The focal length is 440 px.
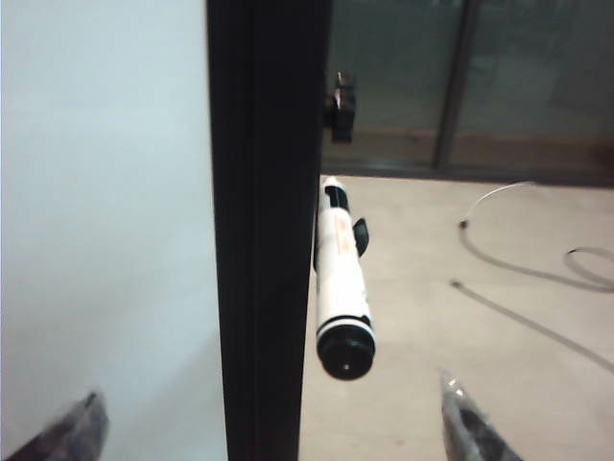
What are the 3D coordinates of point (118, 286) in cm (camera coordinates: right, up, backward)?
(-7.7, -2.3, -17.4)

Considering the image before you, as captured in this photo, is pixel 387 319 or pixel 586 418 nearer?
pixel 586 418

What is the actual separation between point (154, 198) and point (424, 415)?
3.534ft

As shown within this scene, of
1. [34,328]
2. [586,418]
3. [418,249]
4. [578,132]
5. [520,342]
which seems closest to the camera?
[34,328]

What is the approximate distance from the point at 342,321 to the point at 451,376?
1189 millimetres

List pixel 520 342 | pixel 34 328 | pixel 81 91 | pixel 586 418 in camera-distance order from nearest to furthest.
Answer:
pixel 81 91
pixel 34 328
pixel 586 418
pixel 520 342

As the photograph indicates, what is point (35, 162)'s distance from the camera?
149 mm

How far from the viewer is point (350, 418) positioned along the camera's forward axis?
1.055 meters

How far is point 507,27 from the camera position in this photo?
6.580ft

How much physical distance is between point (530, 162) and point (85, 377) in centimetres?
251.8

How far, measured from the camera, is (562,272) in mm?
1664

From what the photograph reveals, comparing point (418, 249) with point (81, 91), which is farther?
point (418, 249)

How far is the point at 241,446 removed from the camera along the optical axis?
0.711 ft

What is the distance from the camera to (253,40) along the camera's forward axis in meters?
0.119

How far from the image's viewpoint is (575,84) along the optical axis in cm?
213.1

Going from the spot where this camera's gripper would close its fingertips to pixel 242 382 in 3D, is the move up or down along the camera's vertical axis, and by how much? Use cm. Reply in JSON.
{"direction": "down", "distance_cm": 3.1}

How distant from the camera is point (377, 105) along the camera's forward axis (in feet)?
7.159

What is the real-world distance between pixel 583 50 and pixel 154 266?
246.1 centimetres

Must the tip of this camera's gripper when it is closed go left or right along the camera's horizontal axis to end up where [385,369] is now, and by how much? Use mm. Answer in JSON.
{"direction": "right", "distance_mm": 207}

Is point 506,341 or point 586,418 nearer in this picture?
point 586,418

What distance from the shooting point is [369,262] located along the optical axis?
1.641 m

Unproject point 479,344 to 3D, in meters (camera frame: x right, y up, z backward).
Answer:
(0.492, -0.340, -1.293)

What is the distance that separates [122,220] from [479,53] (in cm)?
224.0

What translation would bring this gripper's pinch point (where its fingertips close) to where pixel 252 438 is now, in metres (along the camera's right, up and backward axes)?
(-0.020, -0.063, -0.115)

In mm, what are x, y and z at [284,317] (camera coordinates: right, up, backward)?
(-11, -33, -164)

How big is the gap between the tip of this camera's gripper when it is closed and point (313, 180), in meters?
0.068

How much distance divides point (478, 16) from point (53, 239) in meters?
2.222
